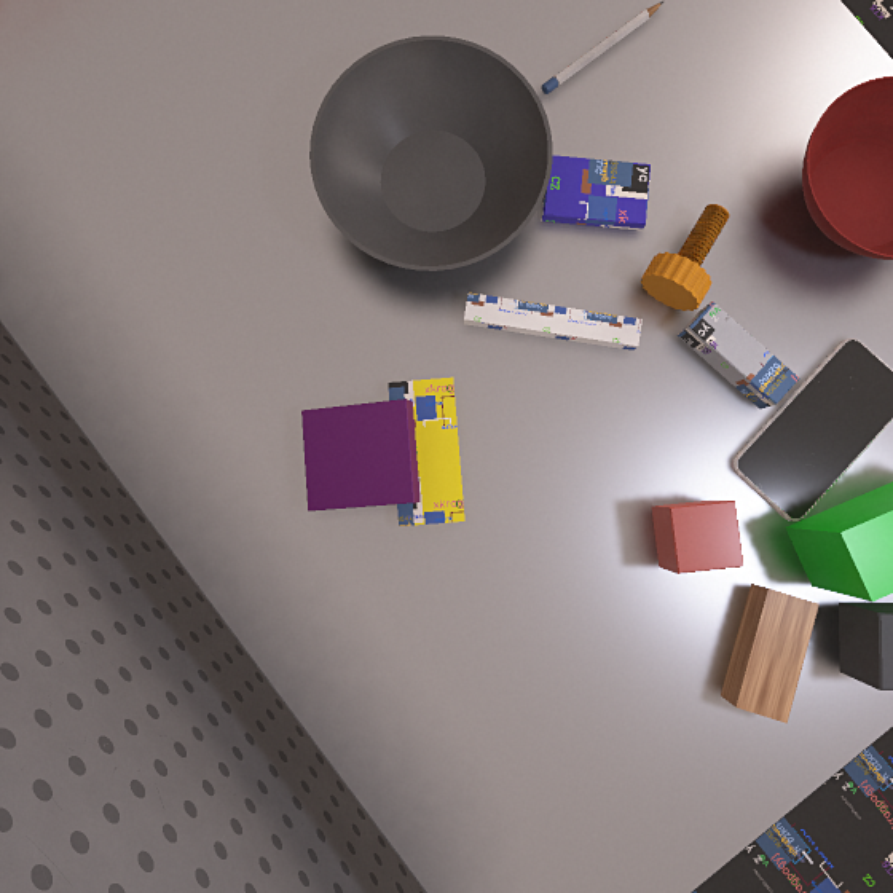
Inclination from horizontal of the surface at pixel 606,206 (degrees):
0 degrees
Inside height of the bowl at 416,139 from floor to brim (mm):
47 mm
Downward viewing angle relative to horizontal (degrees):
86 degrees
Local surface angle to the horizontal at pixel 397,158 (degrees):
1 degree
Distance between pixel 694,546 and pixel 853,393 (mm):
184 mm
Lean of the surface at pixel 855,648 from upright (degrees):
0 degrees
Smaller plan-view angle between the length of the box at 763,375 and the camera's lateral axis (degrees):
43 degrees
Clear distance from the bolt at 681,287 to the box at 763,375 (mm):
4 mm
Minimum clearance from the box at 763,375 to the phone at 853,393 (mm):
10 mm
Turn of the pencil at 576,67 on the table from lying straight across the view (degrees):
37 degrees
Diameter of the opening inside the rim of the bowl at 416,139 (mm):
171 mm
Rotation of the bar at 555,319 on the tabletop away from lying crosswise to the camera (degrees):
9 degrees
